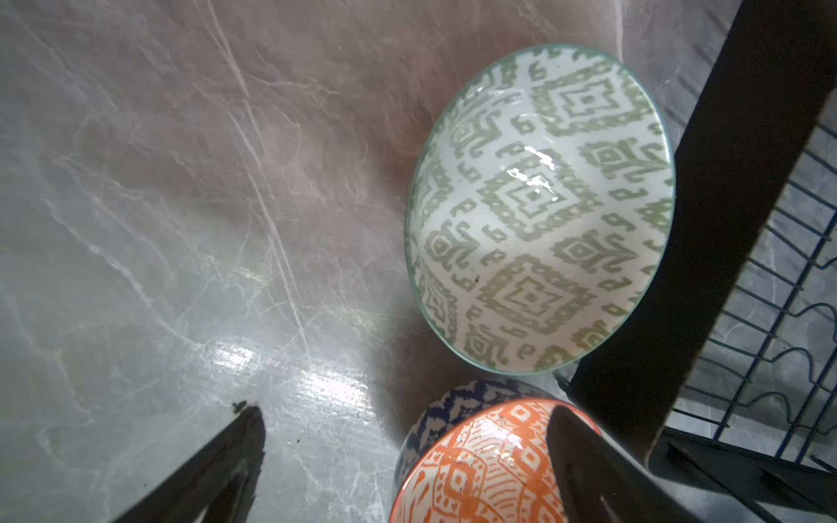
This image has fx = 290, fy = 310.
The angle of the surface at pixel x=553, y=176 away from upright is 56 degrees.
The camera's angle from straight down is 21 degrees.
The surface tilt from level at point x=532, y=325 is 75 degrees.
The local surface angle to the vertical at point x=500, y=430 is 70 degrees.
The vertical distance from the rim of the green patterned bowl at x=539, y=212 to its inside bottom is 4.8 centimetres.
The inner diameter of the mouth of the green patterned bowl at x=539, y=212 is 11.0 centimetres.
